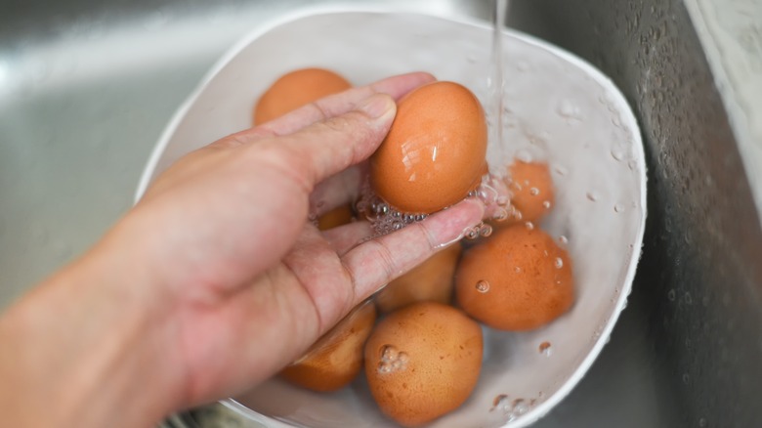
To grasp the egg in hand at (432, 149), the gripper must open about 3.8 cm.
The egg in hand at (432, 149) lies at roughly 33.4 cm from the camera.
